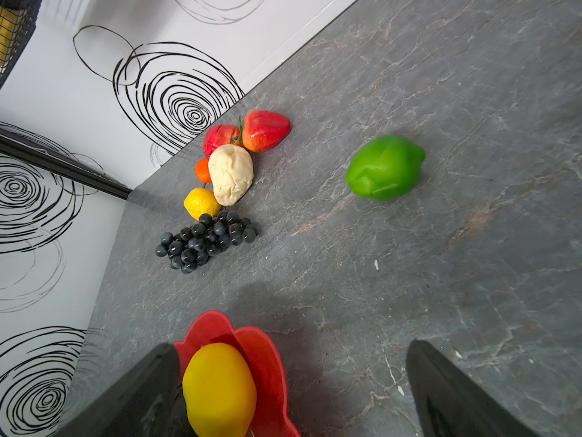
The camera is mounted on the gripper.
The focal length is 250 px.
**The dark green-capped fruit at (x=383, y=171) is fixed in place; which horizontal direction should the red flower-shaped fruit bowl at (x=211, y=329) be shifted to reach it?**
right

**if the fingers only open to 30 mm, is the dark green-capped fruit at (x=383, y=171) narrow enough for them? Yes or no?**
No.

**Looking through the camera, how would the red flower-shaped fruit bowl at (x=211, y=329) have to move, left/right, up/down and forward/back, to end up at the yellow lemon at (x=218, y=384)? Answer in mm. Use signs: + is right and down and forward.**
(23, 23, -51)

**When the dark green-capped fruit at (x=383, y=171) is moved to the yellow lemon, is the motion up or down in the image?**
down

